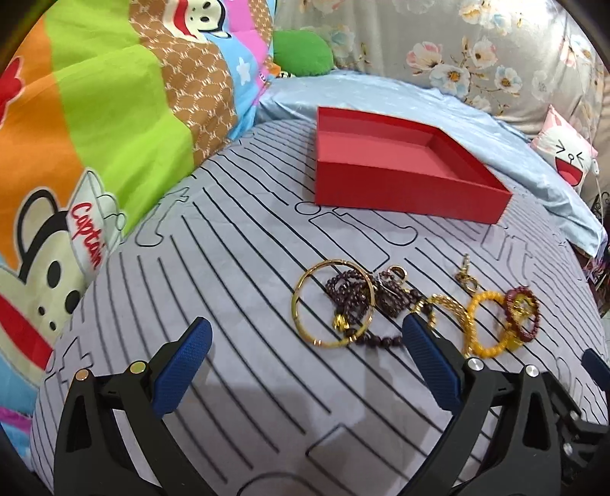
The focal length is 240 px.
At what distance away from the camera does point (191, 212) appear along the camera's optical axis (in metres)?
0.215

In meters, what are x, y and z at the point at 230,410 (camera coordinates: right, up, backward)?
(-0.042, -0.092, -0.105)

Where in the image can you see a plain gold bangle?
(299, 305)

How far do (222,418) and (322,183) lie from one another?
201 mm

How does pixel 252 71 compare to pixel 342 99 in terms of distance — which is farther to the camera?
pixel 342 99

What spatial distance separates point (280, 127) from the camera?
402mm

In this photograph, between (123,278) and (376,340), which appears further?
(123,278)

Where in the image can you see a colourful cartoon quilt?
(76,133)

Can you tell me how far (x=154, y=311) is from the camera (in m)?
0.142

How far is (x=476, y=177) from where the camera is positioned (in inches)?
10.37

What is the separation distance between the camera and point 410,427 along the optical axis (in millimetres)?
97

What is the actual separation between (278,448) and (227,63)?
0.498 metres

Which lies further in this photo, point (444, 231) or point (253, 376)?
point (444, 231)

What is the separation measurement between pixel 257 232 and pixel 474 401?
0.192 metres

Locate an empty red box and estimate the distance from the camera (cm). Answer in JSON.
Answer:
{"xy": [400, 172], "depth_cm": 19.4}

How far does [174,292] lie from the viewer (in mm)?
154

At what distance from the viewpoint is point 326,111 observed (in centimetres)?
36.1

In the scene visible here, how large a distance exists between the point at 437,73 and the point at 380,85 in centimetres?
36.6

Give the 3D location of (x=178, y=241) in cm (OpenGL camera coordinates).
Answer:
(-11.4, 0.6, -18.9)

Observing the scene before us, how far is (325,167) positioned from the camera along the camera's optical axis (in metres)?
0.198
